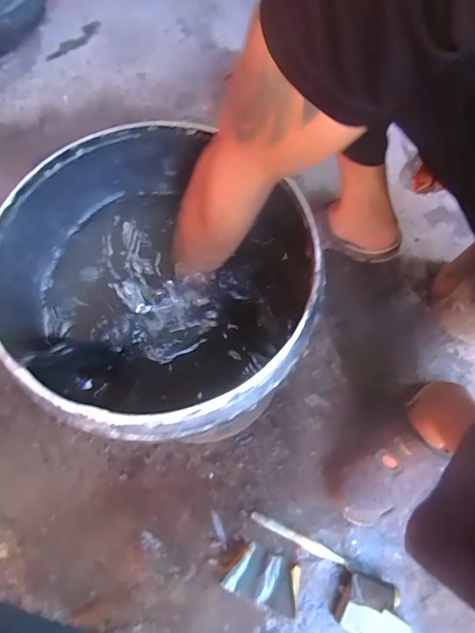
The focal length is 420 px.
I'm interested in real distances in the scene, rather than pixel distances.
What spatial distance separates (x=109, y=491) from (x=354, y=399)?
1.352 feet

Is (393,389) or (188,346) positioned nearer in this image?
(188,346)

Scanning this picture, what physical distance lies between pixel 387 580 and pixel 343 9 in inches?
26.74

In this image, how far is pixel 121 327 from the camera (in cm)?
44.7

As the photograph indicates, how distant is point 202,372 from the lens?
45.2cm

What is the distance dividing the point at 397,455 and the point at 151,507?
0.377 meters

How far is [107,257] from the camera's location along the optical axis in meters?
0.475

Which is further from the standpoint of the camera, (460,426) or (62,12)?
(62,12)

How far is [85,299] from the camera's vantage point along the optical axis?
1.554 feet

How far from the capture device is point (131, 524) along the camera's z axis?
0.629 m

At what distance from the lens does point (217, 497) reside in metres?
0.637

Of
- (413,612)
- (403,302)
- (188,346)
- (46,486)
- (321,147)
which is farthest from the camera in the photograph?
(403,302)

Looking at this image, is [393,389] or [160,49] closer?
[393,389]

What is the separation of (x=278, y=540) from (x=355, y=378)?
278 mm

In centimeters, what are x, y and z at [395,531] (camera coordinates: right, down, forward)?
(23.8, 32.3, 60.8)

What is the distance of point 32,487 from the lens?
0.657m

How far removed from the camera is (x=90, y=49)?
0.955 m

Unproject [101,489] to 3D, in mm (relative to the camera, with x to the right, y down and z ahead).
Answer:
(-206, 265, 650)

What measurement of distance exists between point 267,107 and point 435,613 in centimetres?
69.4

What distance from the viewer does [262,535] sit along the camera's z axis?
0.610 metres

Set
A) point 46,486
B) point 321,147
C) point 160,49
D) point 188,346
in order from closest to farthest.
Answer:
point 321,147 → point 188,346 → point 46,486 → point 160,49

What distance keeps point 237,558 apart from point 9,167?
0.822 metres

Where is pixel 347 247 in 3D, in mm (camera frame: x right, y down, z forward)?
(193, -120, 710)
